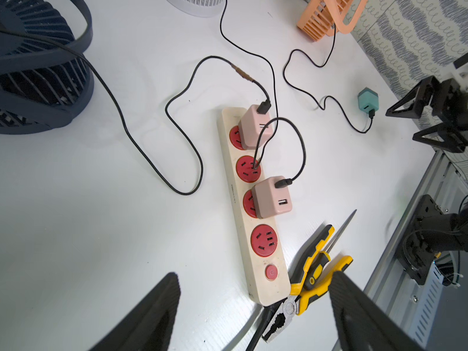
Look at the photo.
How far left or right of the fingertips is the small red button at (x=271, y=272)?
right 1.9 cm
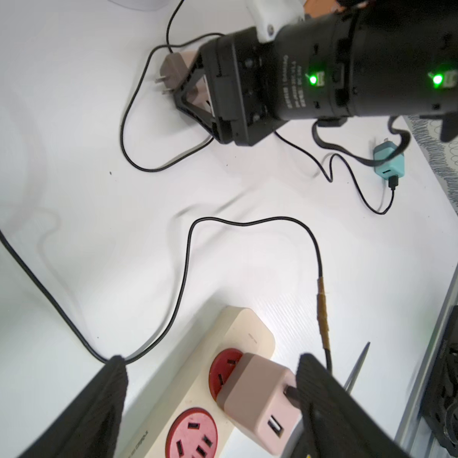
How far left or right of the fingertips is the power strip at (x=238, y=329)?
right 2.0 cm
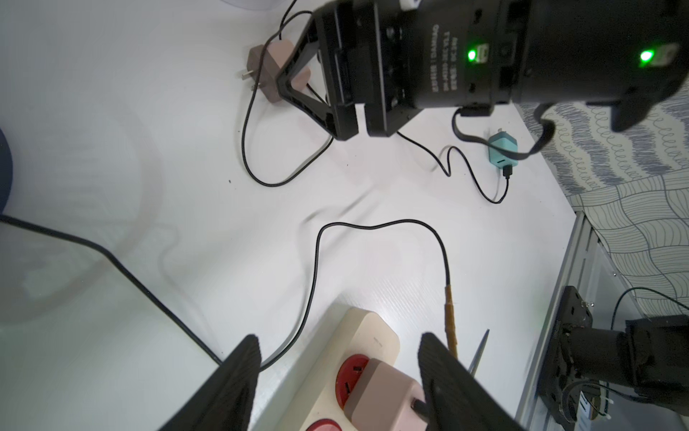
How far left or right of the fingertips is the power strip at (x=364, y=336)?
right 1.9 cm
